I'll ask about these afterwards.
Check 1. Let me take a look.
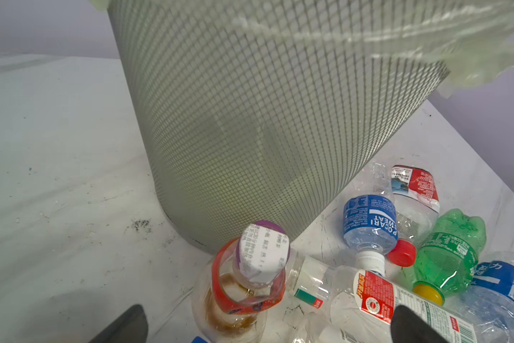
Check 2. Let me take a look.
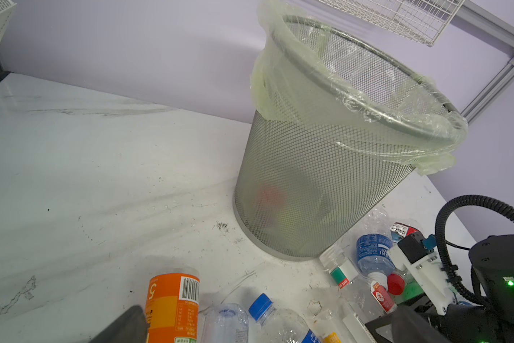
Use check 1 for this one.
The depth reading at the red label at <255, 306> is 0.171 metres.
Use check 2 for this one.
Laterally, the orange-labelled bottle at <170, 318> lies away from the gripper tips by 0.106 metres left.
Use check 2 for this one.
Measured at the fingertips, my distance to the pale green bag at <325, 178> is 0.216 metres.
